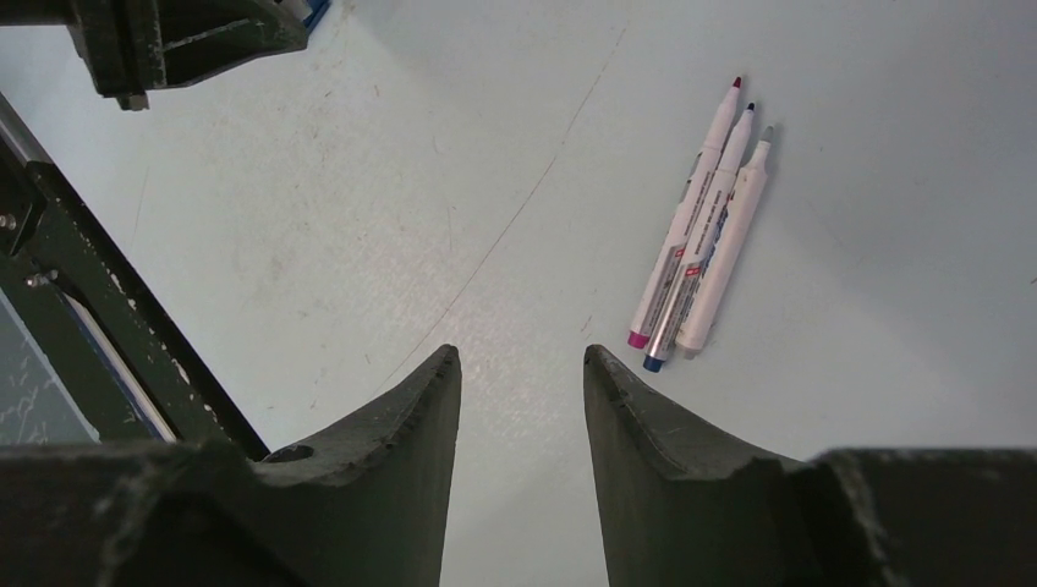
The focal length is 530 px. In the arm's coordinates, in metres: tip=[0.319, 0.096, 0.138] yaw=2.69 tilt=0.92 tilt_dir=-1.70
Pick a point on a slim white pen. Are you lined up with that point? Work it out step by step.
Slim white pen: at (649, 308)
Going straight down, the gripper lands at: (621, 320)
Gap right in the picture: about 0.017 m
Gap up in the picture: about 0.007 m
Picture right, in the arm's axes = (cos(yaw), sin(yaw)) = (cos(2.69), sin(2.69)) = (-0.900, 0.436)
Picture up, in the arm's axes = (-sin(yaw), cos(yaw)) = (-0.436, -0.900)
Move = gap right * picture right + gap up * picture up = 0.017 * (-0.900, 0.436) + 0.007 * (-0.436, -0.900) = (-0.018, 0.001) m
New position = tip + move = (0.319, 0.096) + (-0.018, 0.001) = (0.301, 0.097) m
Length of the move = sqrt((-0.018)^2 + 0.001^2) = 0.018 m
Lined up (within 0.02 m)? 0.018 < 0.02, so yes
